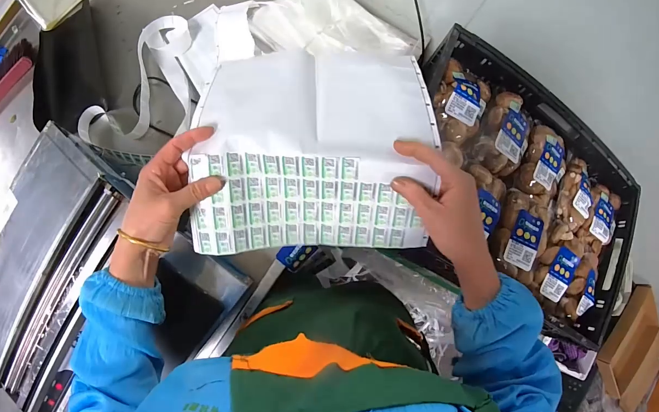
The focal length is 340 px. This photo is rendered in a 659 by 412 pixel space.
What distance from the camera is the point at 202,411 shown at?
19.1cm

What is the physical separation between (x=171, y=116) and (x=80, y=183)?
0.25 m

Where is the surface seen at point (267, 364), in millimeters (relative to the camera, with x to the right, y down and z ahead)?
(-46, 124, 239)

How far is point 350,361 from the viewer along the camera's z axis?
256 millimetres

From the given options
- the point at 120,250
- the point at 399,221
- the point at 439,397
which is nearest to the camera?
the point at 439,397

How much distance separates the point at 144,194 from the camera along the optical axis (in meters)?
0.30

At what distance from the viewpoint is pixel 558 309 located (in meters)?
0.54

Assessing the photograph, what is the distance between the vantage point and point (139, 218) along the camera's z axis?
0.953 ft

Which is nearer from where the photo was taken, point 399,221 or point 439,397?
point 439,397

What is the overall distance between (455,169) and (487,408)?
0.22m

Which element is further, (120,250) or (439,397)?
(120,250)

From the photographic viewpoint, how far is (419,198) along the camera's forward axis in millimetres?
328

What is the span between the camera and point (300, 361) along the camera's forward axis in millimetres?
240

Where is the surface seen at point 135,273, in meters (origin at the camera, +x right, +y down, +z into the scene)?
(-0.203, 0.072, 0.307)

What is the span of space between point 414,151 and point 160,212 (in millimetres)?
259

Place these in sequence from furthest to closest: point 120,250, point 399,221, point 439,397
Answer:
point 399,221, point 120,250, point 439,397

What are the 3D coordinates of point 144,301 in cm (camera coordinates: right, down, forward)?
(-19.6, 10.3, 31.0)

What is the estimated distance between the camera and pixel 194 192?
0.32m

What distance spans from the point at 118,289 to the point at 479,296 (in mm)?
378

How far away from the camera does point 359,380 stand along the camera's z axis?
224mm

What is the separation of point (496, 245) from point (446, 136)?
0.724ft

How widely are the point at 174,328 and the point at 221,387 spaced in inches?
11.67
